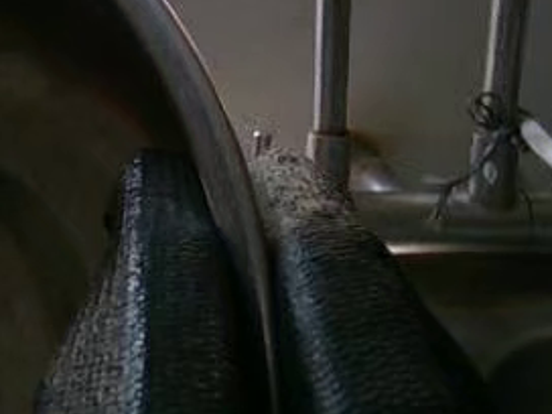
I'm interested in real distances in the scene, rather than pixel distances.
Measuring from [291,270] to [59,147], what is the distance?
7.6 centimetres

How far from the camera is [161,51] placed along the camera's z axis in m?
0.085

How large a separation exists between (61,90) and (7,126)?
0.050 feet

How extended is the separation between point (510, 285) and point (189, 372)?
436 mm

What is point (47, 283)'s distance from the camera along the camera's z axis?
0.138 m

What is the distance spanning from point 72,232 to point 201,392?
8.2 centimetres

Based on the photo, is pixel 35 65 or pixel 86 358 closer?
pixel 86 358

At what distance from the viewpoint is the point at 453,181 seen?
0.403 meters

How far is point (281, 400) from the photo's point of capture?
7.0cm

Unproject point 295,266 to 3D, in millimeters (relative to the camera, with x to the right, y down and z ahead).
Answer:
(1, 5, 74)

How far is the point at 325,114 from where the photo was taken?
1.274 feet

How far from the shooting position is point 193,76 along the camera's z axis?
0.083 metres

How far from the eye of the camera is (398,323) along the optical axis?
6.8cm

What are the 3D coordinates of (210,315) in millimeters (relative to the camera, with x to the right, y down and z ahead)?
(-6, 9, 68)

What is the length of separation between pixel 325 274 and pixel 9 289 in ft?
0.283

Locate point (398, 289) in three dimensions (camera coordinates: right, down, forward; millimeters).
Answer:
(10, 7, 72)

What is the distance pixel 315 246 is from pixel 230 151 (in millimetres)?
13

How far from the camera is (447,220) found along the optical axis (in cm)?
40.2

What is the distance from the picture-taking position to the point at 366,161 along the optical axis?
1.398 feet
